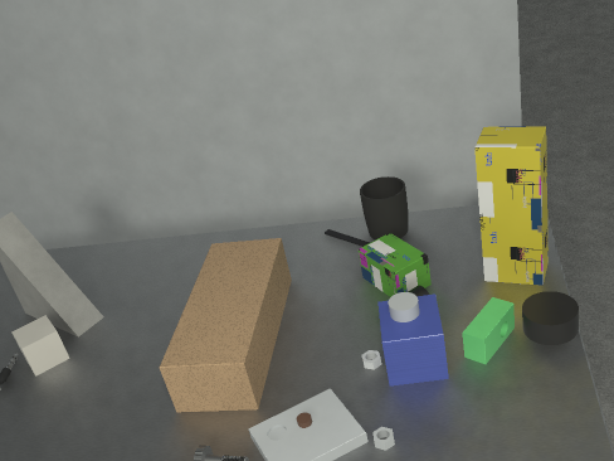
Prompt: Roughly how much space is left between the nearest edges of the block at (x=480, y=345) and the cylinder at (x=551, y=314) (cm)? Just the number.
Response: 0.9

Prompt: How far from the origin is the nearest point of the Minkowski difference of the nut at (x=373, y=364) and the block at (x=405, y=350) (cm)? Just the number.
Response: 0.6

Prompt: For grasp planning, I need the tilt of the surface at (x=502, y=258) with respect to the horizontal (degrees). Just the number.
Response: 90

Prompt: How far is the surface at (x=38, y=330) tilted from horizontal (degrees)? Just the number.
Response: 0

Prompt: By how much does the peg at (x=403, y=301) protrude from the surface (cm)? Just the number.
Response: 1.6

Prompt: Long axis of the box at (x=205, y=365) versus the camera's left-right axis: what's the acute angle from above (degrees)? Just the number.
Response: 82

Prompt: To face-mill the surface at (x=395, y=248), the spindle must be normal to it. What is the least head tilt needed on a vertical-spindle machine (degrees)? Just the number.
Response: 0

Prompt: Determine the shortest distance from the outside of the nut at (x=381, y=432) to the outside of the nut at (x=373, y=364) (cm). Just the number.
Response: 9.3

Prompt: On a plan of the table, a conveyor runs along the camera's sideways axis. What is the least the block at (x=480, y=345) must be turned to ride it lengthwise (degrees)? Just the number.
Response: 51

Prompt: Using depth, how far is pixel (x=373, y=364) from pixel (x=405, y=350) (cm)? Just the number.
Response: 6.0

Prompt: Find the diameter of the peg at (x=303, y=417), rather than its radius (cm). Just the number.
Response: 1.5

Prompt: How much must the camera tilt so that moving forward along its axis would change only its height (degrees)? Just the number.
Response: 59

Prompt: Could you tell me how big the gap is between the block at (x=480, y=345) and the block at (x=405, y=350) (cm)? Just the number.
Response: 2.1

